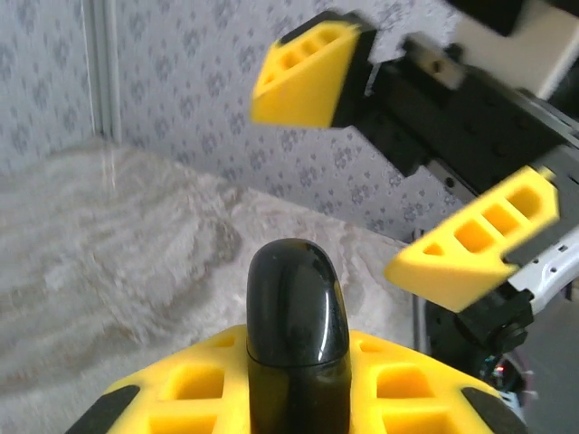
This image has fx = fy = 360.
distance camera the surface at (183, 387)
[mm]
67 mm

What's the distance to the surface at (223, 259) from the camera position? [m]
0.547 m

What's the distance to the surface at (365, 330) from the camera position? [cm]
49.8 cm

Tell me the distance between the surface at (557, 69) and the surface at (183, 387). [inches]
7.0 in

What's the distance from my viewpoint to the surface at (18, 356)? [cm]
36.3 cm

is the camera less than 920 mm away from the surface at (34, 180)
yep

